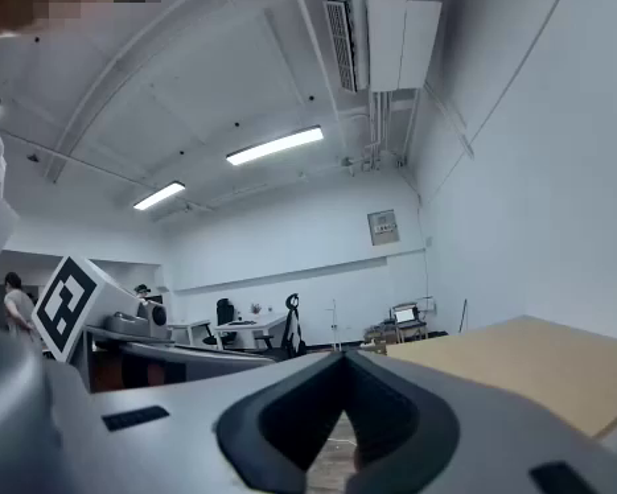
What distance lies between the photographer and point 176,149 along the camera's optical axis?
2.710m

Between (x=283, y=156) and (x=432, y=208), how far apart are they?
235.0cm

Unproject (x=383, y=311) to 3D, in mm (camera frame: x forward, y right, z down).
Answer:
(3001, 1216, 1053)

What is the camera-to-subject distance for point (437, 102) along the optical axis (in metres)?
1.392

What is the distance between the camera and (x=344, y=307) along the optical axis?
3.213 metres

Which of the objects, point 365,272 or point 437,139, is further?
point 365,272

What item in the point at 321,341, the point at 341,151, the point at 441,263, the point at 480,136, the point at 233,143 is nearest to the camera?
the point at 480,136

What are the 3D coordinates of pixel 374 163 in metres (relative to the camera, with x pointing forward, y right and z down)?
(3.022, 1.043, -1.390)

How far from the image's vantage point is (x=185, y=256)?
429.4cm

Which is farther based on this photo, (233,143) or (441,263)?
(233,143)

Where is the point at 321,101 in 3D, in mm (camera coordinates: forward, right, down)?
(2201, 109, -1817)

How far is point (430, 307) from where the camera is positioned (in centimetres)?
267.1

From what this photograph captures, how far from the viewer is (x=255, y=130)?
2.534 meters

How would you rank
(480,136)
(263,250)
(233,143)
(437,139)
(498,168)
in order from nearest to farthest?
(498,168), (480,136), (437,139), (233,143), (263,250)

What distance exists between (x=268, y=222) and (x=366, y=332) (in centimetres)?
255.1

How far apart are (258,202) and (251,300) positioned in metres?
1.856

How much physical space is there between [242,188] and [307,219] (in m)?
1.297

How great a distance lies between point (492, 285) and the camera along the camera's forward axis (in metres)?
1.222

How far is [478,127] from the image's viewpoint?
1035 mm

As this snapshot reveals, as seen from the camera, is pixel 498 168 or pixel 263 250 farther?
pixel 263 250

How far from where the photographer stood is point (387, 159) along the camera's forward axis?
9.813 ft

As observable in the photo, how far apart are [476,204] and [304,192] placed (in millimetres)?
2718

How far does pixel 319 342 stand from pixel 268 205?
265.2cm
